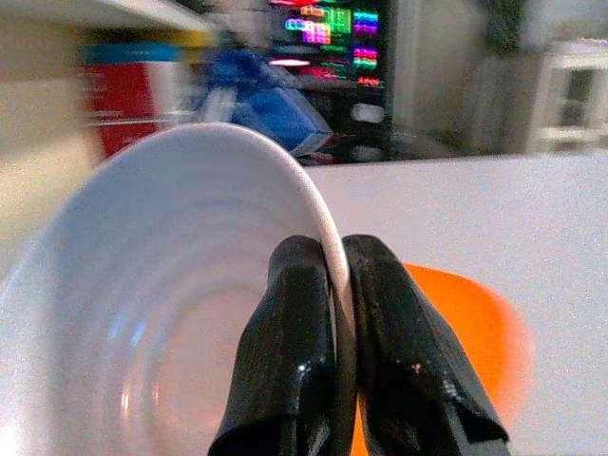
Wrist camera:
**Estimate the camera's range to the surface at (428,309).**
About 65mm.

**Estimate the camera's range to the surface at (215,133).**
About 118mm.

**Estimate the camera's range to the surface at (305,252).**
About 81mm.

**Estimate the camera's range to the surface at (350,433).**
About 66mm.

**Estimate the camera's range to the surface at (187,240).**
About 149mm.

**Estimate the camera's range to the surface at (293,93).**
About 899mm.

